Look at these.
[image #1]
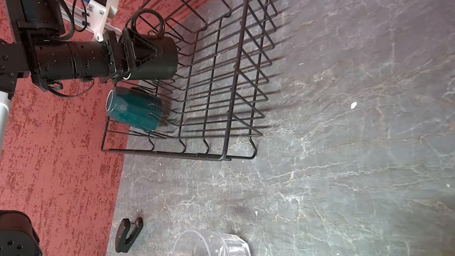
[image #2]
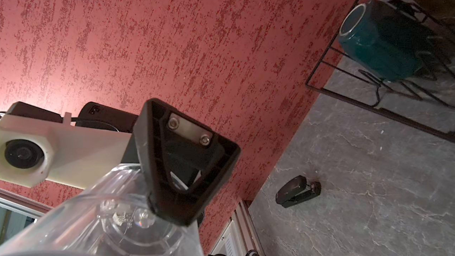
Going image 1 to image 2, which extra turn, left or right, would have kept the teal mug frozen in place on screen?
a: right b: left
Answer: a
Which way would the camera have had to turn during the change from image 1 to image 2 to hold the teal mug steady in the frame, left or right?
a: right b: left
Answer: a
